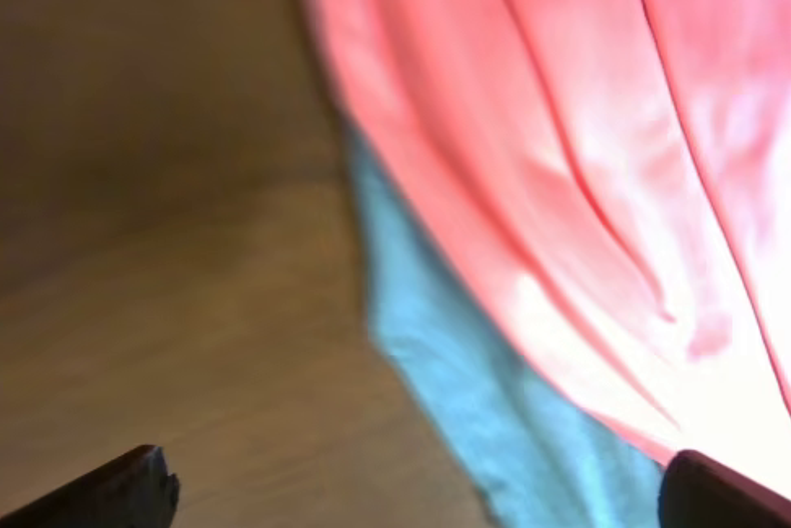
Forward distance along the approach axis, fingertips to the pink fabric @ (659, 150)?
125 mm
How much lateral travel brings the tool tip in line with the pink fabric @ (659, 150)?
89 mm right
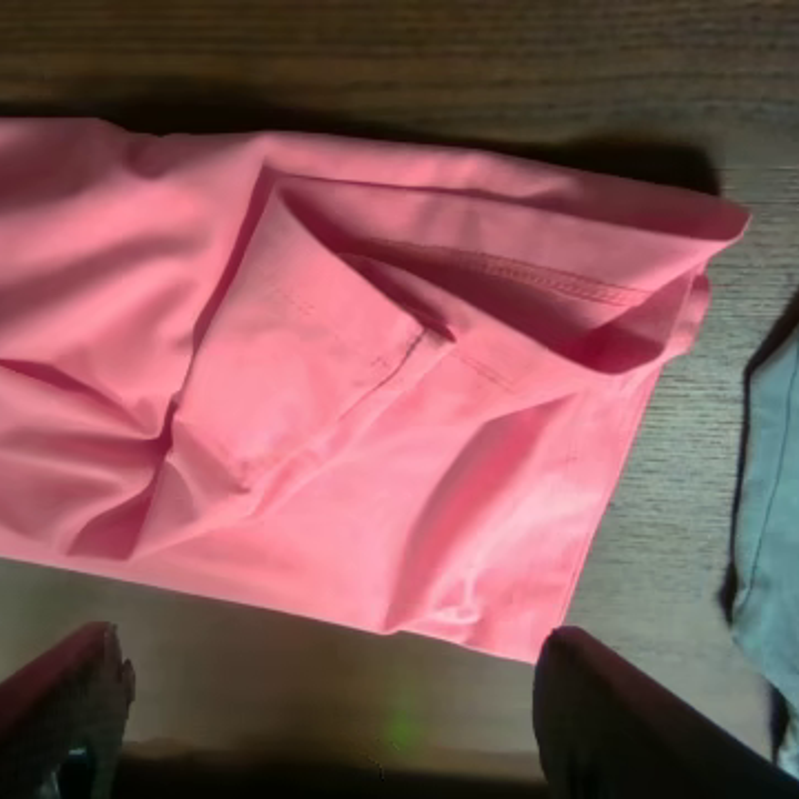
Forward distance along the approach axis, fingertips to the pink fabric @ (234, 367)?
119 mm
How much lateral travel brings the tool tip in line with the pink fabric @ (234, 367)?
28 mm left
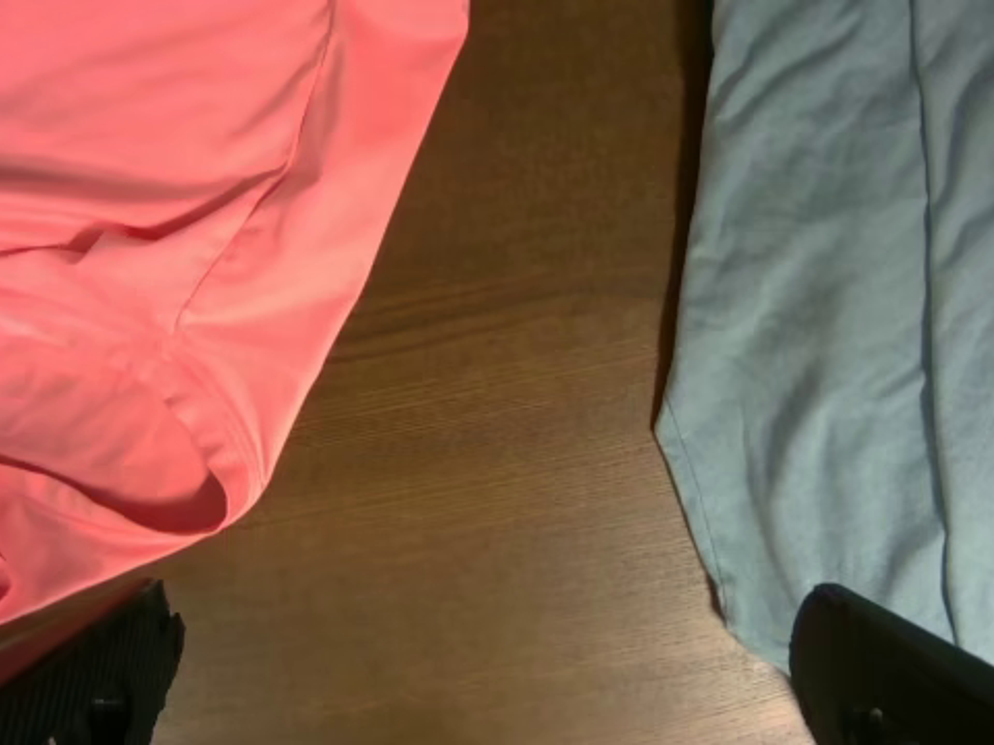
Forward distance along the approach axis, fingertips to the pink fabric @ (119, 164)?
238 mm
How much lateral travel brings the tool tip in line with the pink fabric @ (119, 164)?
165 mm left
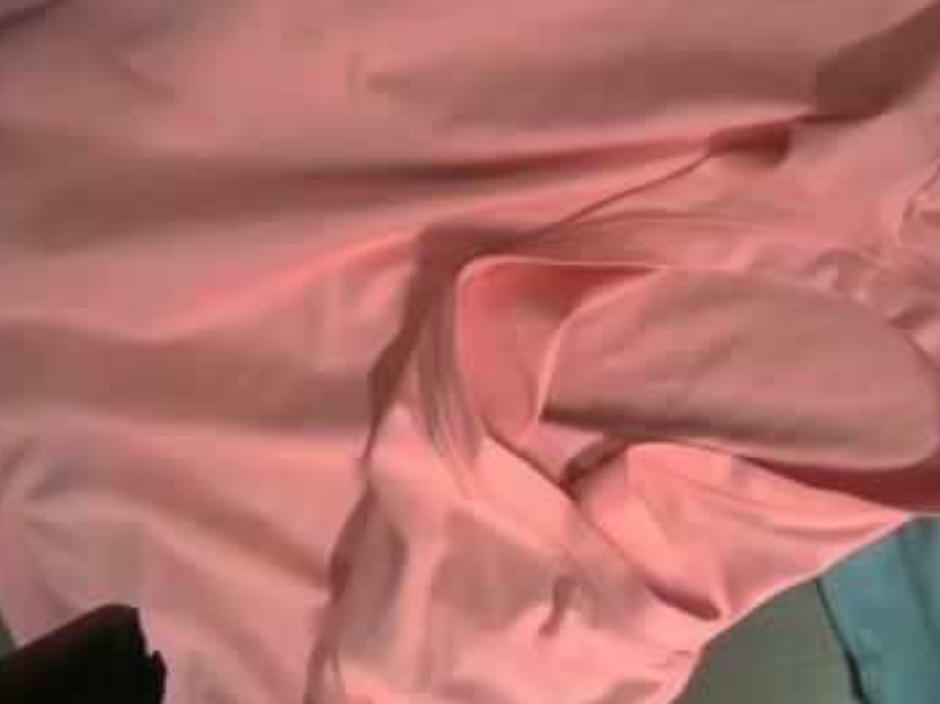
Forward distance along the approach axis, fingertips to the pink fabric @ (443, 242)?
247 mm
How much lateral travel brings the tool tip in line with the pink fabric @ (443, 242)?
43 mm left
